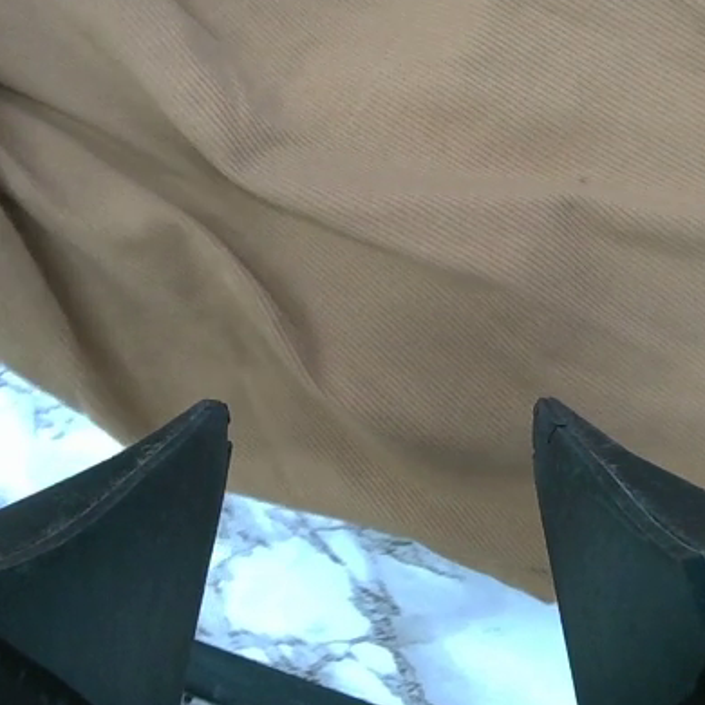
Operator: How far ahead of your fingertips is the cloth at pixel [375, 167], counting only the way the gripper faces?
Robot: 3.7 in more.
